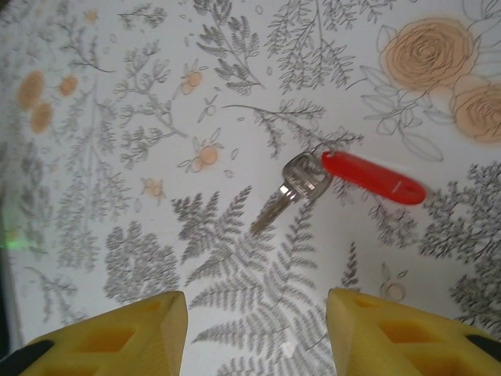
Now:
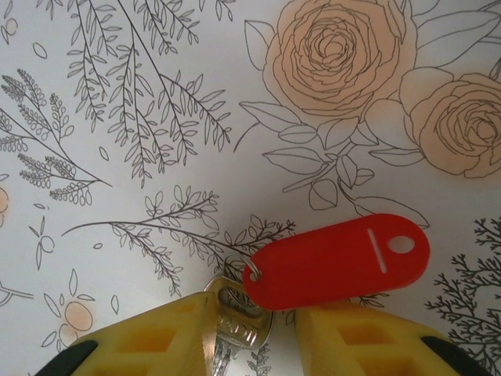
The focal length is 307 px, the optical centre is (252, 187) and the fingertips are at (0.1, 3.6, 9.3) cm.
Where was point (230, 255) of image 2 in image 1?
[317, 144]
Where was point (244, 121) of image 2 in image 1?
[359, 75]
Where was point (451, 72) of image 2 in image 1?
[489, 81]
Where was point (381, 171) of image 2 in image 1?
[426, 123]
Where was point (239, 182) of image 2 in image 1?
[341, 106]
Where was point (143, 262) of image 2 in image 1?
[263, 135]
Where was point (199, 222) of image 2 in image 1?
[308, 121]
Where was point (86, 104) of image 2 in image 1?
[272, 43]
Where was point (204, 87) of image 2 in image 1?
[344, 52]
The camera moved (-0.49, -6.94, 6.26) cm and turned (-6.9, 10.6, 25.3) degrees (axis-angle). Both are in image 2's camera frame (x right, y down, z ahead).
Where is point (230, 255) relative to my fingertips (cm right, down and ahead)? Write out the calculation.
Same point in image 1: (317, 144)
Lens distortion: small
With the camera's turn undone = (317, 144) rotated by (6.9, -10.6, -25.3) degrees = (229, 96)
Shift in y = 96 - 255 = -159 px
Pixels from centre = 96 - 187 = -91 px
Depth = (focal length * move down - pixels from centre * move ahead) / shift = (307 * (-6.94) - (-91) * 6.26) / (-159) = (-2130.58 - (-569.66)) / (-159) = -1560.92 / (-159) = 9.8 cm
Right of the camera = (x - centre x) * depth / focal length = (230 - 252) * 9.8 / 307 = -0.7 cm
Down from the camera = (y - centre y) * depth / focal length = (255 - 187) * 9.8 / 307 = 2.2 cm
From the fingertips = (right, down, depth) - fingertips = (-0.7, 2.2, 9.8) - (0.1, 3.6, 9.3) = (-0.8, -1.4, 0.5) cm
Between the fingers? maybe
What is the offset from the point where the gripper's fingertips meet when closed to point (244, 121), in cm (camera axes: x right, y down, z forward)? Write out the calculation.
Same point in image 1: (359, 75)
Lens distortion: small
With the camera's turn undone = (359, 75) rotated by (6.9, -10.6, -25.3) degrees = (238, 12)
Shift in y = 12 - 121 = -109 px
Pixels from centre = 12 - 187 = -175 px
Depth = (focal length * move down - pixels from centre * move ahead) / shift = (307 * (-6.94) - (-175) * 6.26) / (-109) = (-2130.58 - (-1095.5)) / (-109) = -1035.08 / (-109) = 9.5 cm
Right of the camera = (x - centre x) * depth / focal length = (244 - 252) * 9.5 / 307 = -0.2 cm
Down from the camera = (y - centre y) * depth / focal length = (121 - 187) * 9.5 / 307 = -2.0 cm
From the fingertips = (right, down, depth) - fingertips = (-0.2, -2.0, 9.5) - (0.1, 3.6, 9.3) = (-0.3, -5.6, 0.2) cm
Between the fingers? no
